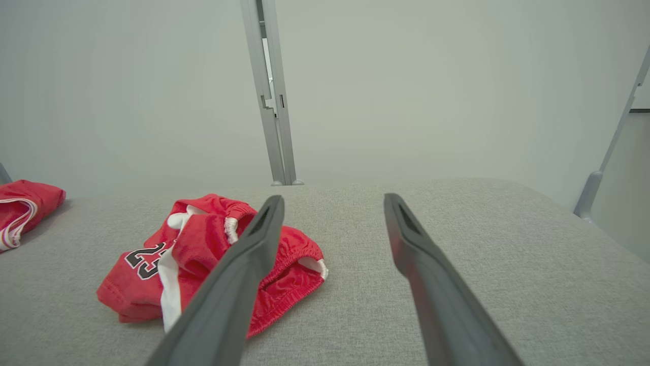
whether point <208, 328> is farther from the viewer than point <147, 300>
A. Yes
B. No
B
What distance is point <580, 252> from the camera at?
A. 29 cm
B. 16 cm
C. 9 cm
A
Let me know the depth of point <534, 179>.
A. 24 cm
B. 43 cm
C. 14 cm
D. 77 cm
D
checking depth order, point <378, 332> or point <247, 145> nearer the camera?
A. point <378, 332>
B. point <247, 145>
A
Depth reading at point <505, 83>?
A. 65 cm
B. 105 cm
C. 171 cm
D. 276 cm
A
